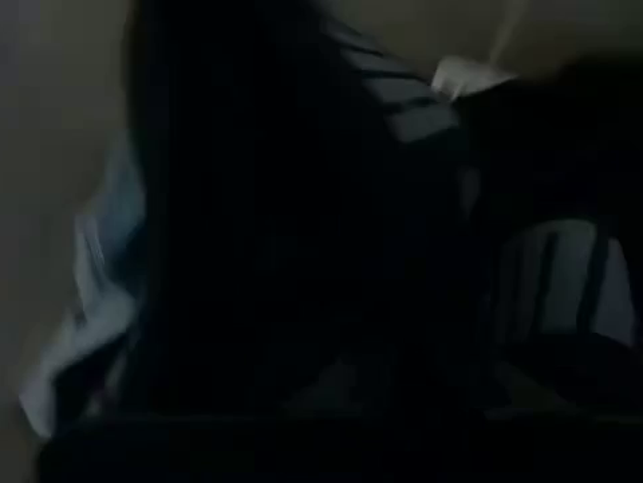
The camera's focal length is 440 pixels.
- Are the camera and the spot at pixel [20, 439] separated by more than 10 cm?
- yes
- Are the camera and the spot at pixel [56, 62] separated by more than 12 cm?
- yes
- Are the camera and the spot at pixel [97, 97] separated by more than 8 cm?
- yes
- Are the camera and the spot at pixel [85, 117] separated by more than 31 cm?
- no
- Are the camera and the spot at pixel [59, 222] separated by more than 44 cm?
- no
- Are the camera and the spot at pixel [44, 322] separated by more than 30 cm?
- no
